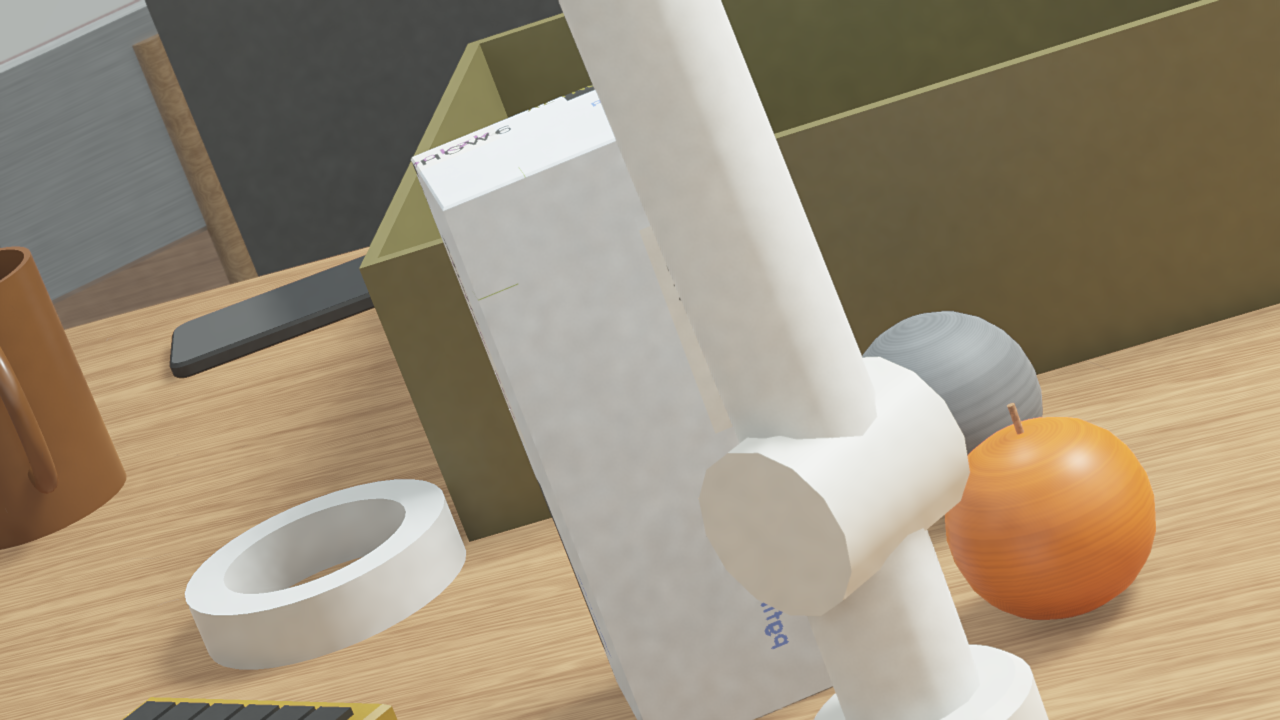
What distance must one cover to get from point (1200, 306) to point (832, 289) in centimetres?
37.2

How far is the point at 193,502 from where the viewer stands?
1.693 meters

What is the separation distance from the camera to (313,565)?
1.555 m

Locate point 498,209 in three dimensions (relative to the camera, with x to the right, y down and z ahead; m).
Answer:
(-0.044, -0.047, 1.217)

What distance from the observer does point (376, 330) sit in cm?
183.3

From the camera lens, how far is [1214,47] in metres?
1.425

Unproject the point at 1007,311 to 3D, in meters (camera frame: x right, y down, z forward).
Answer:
(0.139, -0.018, 1.470)

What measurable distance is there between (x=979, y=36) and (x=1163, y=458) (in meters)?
0.417

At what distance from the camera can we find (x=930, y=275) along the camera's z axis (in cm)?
146.8

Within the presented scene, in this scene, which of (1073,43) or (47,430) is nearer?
(1073,43)

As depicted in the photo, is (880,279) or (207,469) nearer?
(880,279)

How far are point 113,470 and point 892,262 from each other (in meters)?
0.440

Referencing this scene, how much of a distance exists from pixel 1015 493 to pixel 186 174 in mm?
2076

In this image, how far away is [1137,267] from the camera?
1.459 m

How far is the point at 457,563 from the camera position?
1500 millimetres

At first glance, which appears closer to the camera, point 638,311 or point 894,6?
point 638,311

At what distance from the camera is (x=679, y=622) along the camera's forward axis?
4.149 ft

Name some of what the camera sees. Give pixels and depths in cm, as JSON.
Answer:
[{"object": "phone", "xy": [269, 319], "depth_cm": 188.2}, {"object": "box", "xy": [612, 408], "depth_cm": 124.1}]
